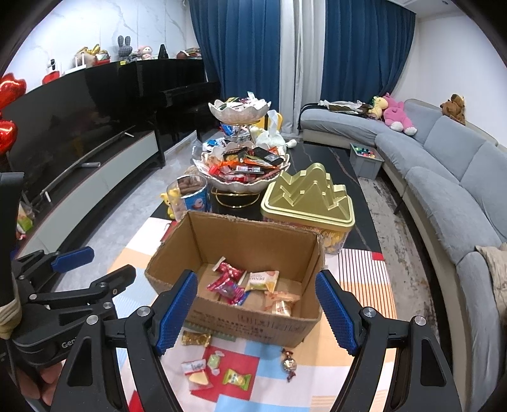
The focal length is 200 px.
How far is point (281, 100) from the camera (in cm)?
211.5
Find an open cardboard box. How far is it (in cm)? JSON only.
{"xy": [250, 326], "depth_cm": 22.8}
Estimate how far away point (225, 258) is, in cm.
38.0
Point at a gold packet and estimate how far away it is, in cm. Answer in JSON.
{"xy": [195, 337], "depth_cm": 28.3}
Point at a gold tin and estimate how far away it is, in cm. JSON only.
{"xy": [308, 198], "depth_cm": 37.6}
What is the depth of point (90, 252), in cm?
15.2
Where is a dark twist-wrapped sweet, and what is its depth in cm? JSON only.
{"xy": [288, 364], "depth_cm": 24.5}
